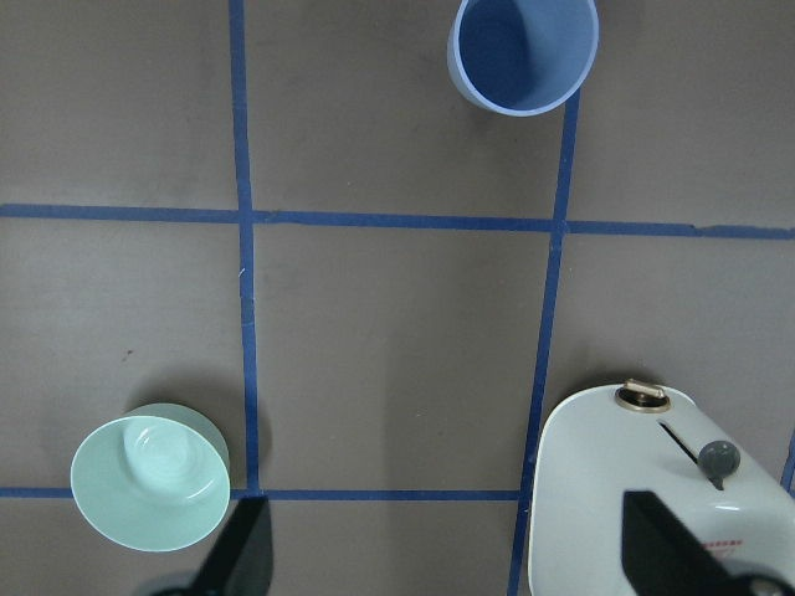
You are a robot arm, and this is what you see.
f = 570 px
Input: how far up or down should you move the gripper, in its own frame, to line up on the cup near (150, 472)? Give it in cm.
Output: 11.8 down
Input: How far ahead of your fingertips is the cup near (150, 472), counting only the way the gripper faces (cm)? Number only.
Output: 31.3
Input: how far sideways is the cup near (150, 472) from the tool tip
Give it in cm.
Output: 22.3 to the left
